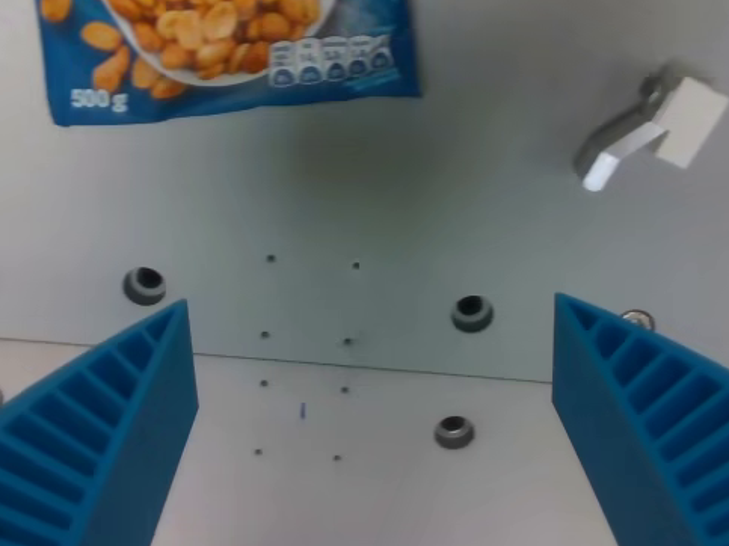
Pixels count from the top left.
> Which has the larger depth value, the surface at [74, 74] or the surface at [278, 317]?
From the camera's viewpoint, the farther of the surface at [74, 74] and the surface at [278, 317] is the surface at [278, 317].
> What's the camera depth reading for the surface at [32, 130]?
The surface at [32, 130] appears at a camera distance of 14.0 inches.
> Depth of the surface at [32, 61] from the viewer?
Seen from the camera, the surface at [32, 61] lies at a depth of 13.6 inches.
